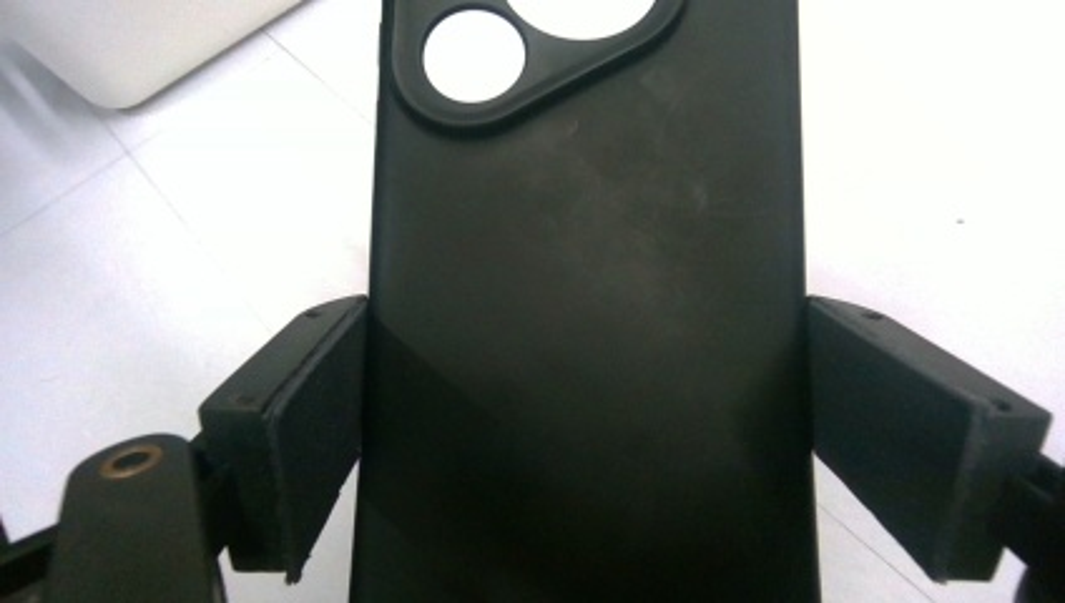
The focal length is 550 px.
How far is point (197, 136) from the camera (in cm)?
26.4
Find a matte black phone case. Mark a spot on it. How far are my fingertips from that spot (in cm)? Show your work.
Where the fingertips would meet: pixel (574, 332), depth ≈ 11.2 cm
Matte black phone case: pixel (586, 420), depth ≈ 7.9 cm
Ahead = object depth - fingertip depth = 7.9 - 11.2 = -3.3 cm
Right of the fingertips ≈ -0.1 cm
Down from the fingertips ≈ 1.1 cm
Straight-line distance = √(ahead² + right² + down²) = √((-3.3)² + (-0.1)² + 1.1²) = 3.5 cm
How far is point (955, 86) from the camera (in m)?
0.229
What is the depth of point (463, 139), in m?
0.082
